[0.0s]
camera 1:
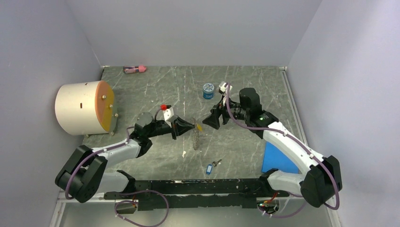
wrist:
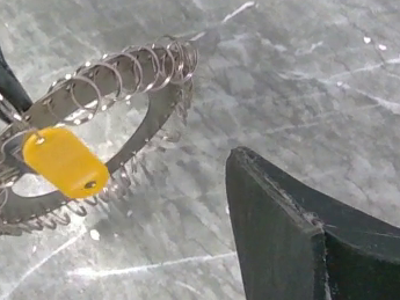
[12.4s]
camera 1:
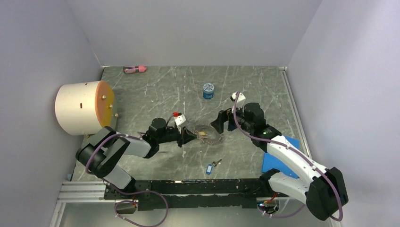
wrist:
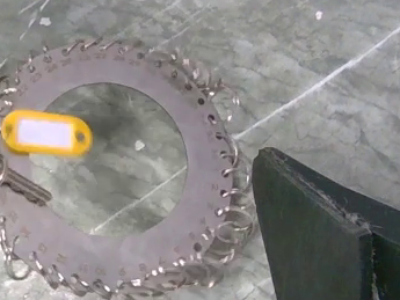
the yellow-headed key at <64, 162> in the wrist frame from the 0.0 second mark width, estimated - 2.1 cm
